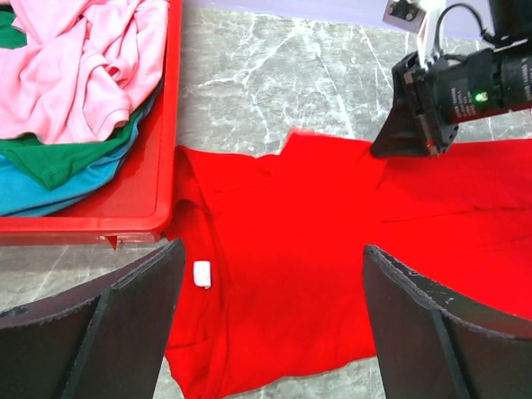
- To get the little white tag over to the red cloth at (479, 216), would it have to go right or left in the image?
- right
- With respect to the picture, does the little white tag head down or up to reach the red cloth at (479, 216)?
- up
